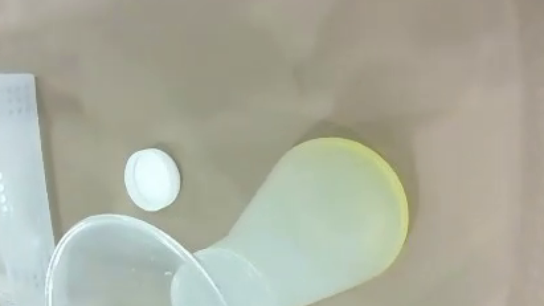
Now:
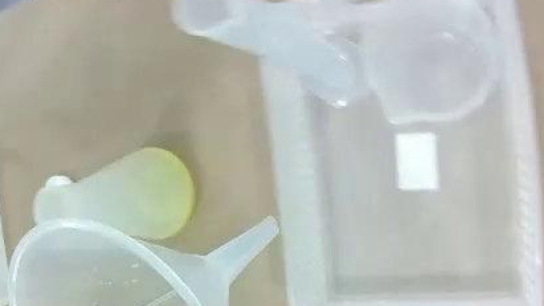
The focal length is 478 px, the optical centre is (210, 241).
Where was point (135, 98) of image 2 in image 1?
[309, 44]
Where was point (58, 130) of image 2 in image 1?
[154, 75]
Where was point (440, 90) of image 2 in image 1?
out of view
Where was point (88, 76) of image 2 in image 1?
out of view
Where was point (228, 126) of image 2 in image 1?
[480, 127]
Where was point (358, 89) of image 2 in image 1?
out of view
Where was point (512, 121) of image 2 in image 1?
out of view
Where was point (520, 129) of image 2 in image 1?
out of view
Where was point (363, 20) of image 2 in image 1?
out of view
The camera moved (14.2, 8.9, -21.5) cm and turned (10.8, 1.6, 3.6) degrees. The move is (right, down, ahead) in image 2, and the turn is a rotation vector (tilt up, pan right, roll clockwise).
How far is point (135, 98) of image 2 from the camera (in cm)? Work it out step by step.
Same point in image 1: (309, 44)
Lens distortion: too large to triangulate
Depth ≈ 54.5 cm
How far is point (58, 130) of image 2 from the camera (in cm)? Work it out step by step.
Same point in image 1: (154, 75)
Lens distortion: too large to triangulate
Depth ≈ 61.5 cm
